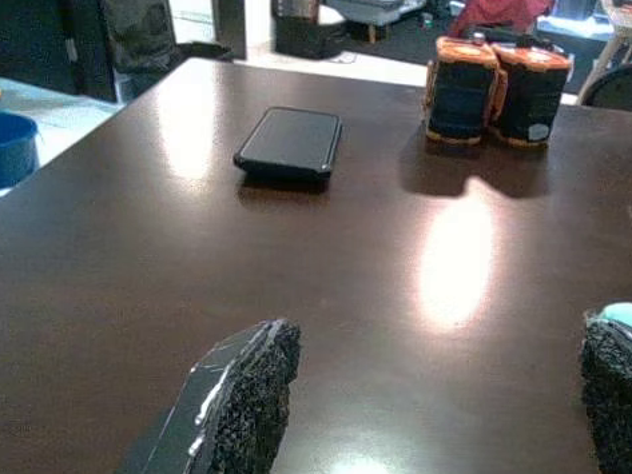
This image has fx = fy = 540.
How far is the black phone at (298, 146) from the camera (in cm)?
44.3
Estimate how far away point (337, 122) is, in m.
0.510
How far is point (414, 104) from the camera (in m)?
0.616
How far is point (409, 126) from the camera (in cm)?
55.2
